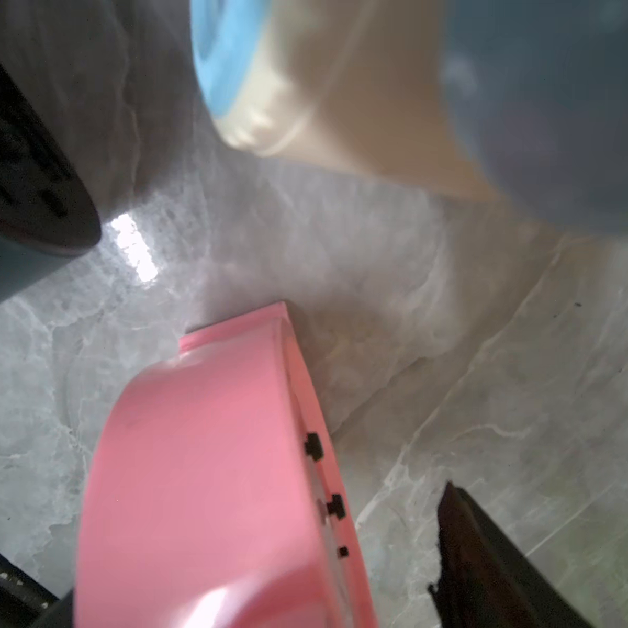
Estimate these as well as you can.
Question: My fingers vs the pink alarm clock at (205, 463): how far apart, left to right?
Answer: 20 millimetres left

